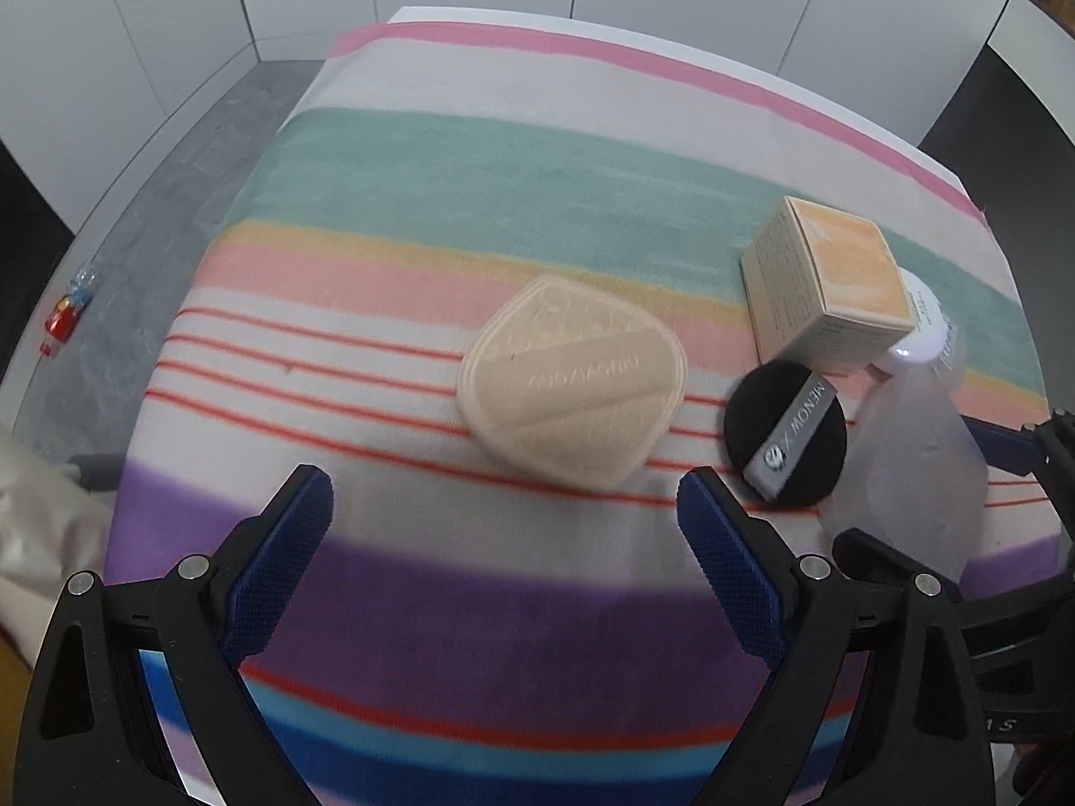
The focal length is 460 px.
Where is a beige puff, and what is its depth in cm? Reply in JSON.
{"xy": [571, 390], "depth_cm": 12.9}
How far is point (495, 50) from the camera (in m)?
0.24
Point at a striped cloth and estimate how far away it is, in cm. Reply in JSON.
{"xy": [433, 178], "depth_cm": 18.4}
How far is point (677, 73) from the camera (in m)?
0.24
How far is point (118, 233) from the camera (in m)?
0.74
